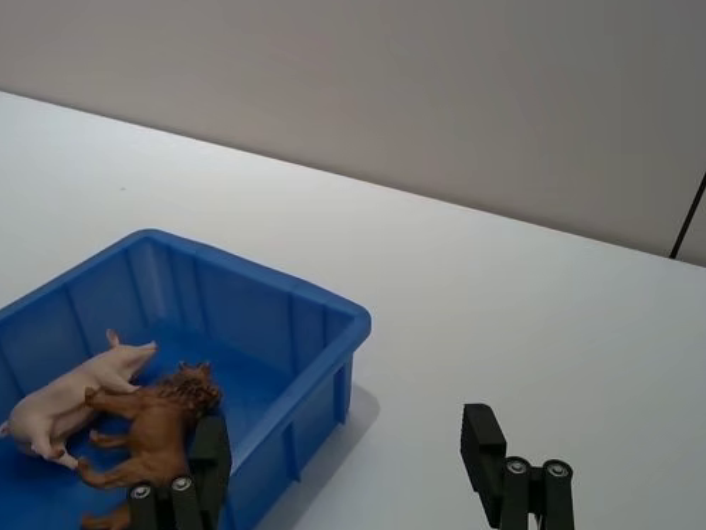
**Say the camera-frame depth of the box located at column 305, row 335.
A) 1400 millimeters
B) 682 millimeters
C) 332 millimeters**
C) 332 millimeters

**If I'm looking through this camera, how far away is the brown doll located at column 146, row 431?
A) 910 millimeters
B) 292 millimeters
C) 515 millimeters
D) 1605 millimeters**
B) 292 millimeters

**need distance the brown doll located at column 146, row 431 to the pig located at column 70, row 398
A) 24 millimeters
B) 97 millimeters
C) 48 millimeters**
C) 48 millimeters

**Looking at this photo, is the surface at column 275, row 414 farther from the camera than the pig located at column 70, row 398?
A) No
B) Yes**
A) No

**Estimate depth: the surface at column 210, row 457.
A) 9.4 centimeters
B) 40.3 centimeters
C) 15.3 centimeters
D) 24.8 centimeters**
C) 15.3 centimeters

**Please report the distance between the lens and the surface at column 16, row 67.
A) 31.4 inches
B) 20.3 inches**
A) 31.4 inches

